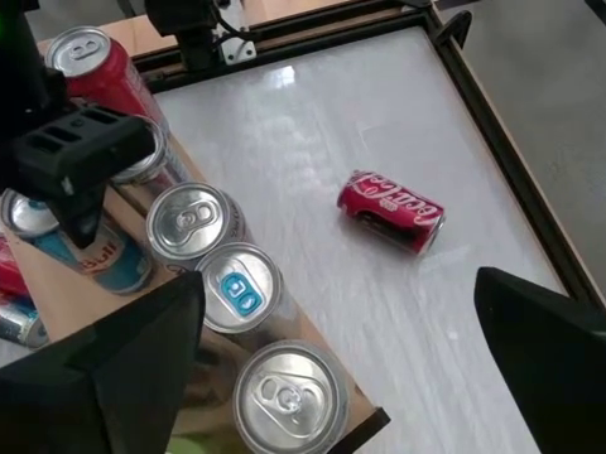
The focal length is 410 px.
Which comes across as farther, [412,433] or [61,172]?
[412,433]

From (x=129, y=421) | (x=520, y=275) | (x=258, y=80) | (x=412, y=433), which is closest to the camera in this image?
(x=129, y=421)

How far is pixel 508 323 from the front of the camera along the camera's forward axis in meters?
0.094

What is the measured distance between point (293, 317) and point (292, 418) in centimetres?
7.7

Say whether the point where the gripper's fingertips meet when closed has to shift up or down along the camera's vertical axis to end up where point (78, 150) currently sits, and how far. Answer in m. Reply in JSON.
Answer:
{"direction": "up", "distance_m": 0.051}

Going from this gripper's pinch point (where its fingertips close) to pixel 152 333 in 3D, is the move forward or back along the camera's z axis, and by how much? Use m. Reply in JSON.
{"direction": "back", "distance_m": 0.036}

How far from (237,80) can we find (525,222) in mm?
471

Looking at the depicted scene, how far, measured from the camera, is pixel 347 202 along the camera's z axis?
0.494 m

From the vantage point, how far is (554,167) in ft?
4.866

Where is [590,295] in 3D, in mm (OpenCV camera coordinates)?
(333, 80, 471)

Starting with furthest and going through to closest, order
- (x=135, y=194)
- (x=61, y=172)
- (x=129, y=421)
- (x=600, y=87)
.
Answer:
(x=600, y=87) > (x=135, y=194) > (x=61, y=172) > (x=129, y=421)

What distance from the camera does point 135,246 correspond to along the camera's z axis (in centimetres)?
31.7

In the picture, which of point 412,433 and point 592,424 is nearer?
point 592,424

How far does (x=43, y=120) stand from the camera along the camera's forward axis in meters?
0.219

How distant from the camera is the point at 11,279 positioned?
0.482m

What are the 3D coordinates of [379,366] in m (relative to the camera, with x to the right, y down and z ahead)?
(0.087, 0.159, 0.467)

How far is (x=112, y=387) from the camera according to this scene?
0.062 metres

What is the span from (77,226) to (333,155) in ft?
1.303

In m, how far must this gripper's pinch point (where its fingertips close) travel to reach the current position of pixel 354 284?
0.405

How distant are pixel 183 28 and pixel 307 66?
0.196 m

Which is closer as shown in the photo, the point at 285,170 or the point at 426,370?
the point at 426,370

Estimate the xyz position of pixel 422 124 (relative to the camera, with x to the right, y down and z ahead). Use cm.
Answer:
(17.3, -14.9, 59.1)

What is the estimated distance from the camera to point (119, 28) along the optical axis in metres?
0.716

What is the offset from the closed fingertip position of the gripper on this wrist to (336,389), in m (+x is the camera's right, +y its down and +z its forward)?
(0.008, 0.067, 0.105)

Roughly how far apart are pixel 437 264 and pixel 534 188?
16.5 cm

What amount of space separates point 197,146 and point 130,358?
1.884 ft

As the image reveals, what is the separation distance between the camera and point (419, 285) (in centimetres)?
49.9
